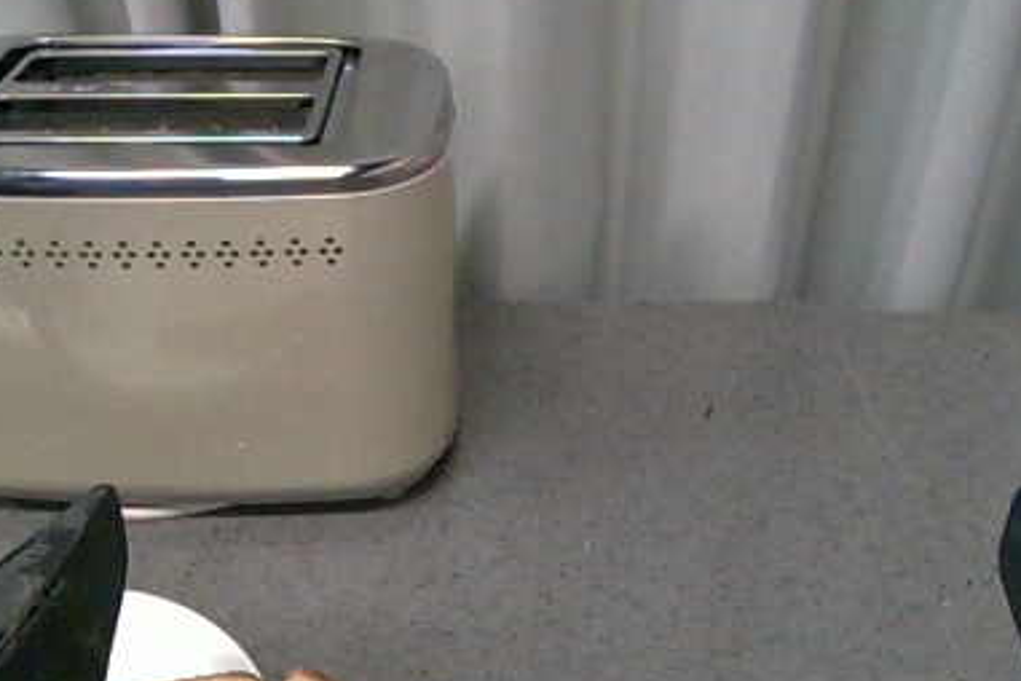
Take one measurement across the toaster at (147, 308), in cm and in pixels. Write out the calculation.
Actual size ≈ 22.1 cm
Edges: (143, 37), (151, 506)
Apparent size = sqrt((151 - 143)^2 + (506 - 37)^2) = 469 px
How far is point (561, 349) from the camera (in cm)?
61.5
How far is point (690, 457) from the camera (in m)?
0.531
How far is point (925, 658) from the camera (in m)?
0.424
